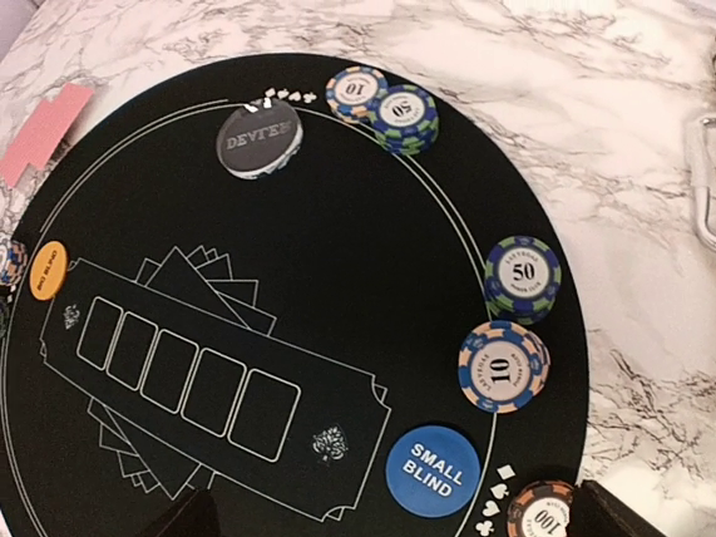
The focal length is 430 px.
- From the camera's view, to reach the orange BIG BLIND button at (48, 270), which way must the blue button at (433, 463) travel horizontally?
- Left.
- To place the blue button at (433, 463) at the orange BIG BLIND button at (48, 270), would a person move it down or up in the picture?
- Up.
